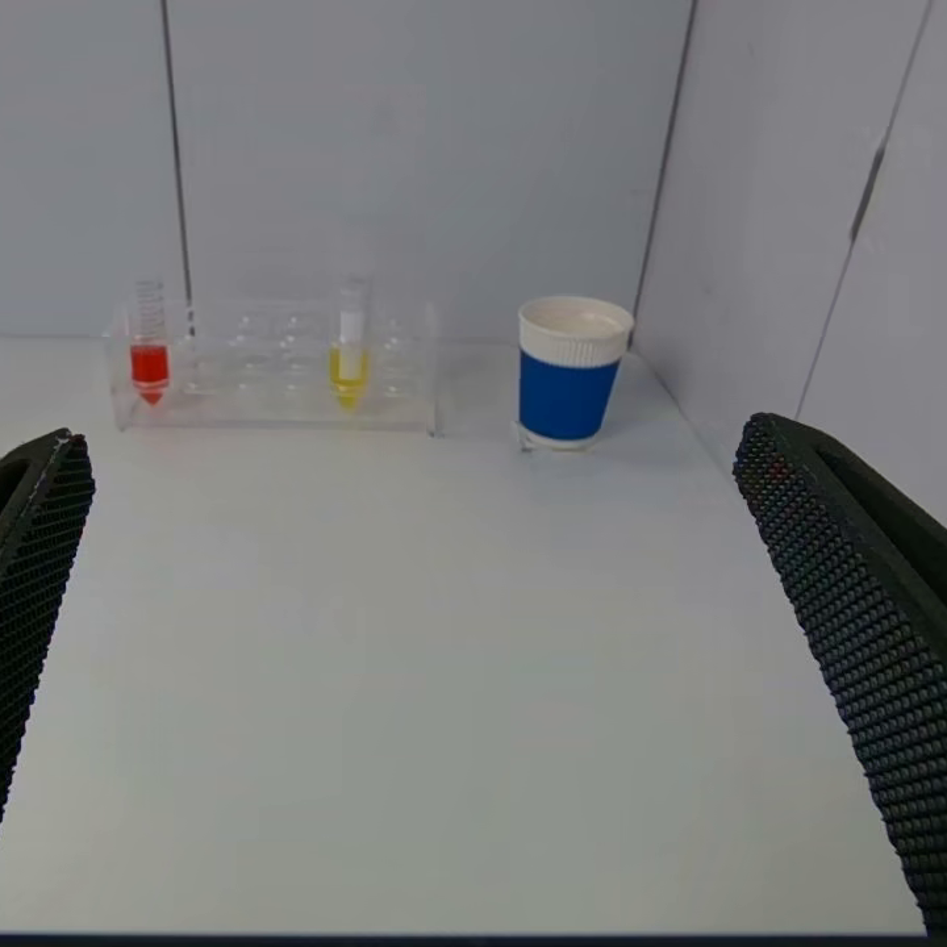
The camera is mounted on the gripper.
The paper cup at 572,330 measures 0.063 m across.
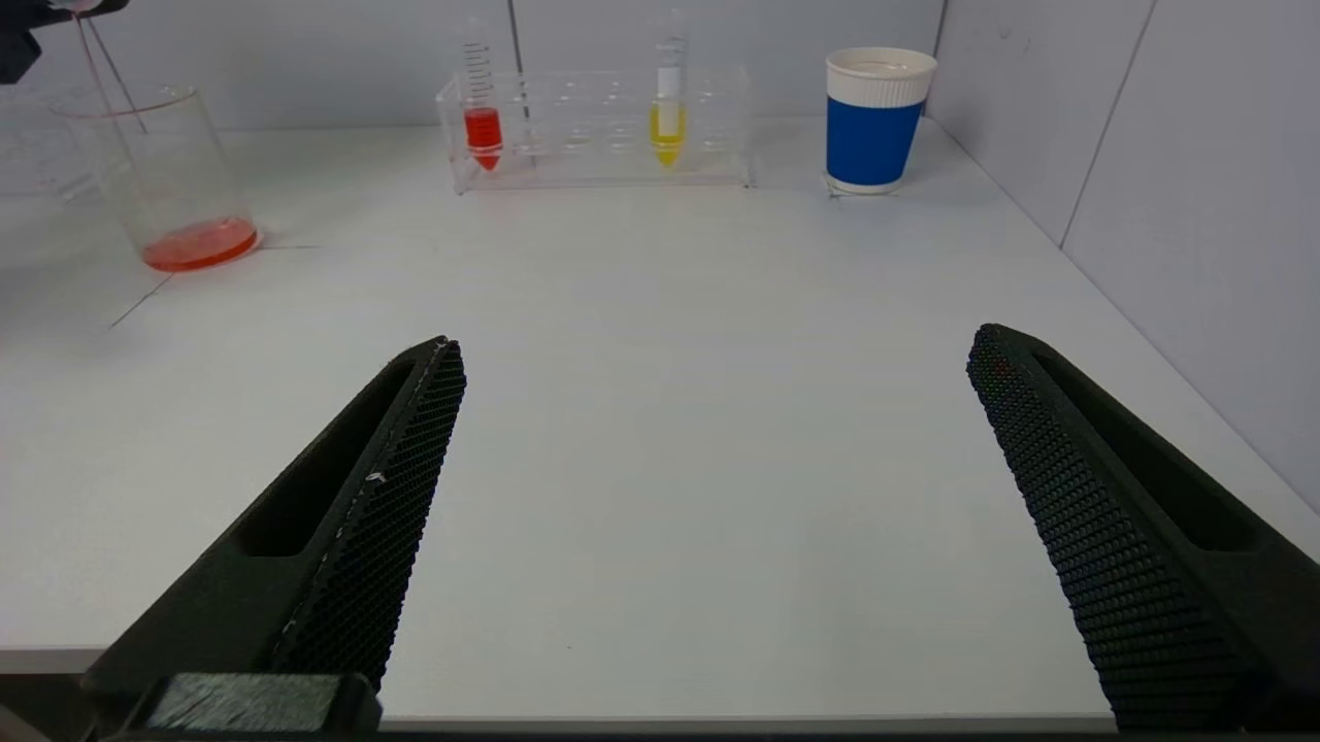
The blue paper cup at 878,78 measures 0.063 m across.
